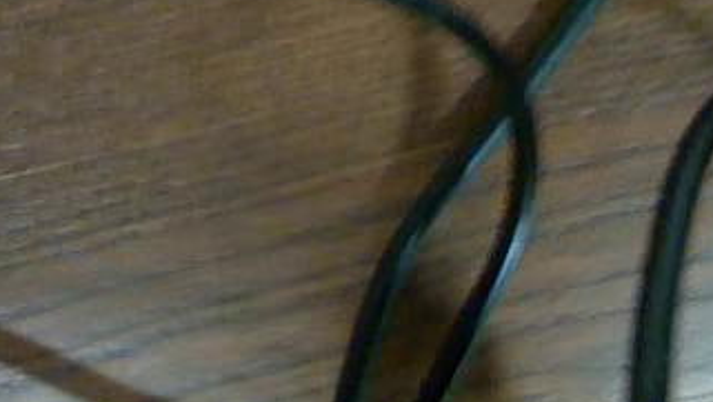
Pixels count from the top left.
The actual distance between point <463, 309> and point <72, 114> is close to 6.0 centimetres.
The picture puts point <72, 114> at a depth of 10.3 centimetres.
A string stretched from point <503, 223> to point <18, 5> would measure 7.0 centimetres.
The estimated depth of point <18, 5> from the camera is 10.1 centimetres.
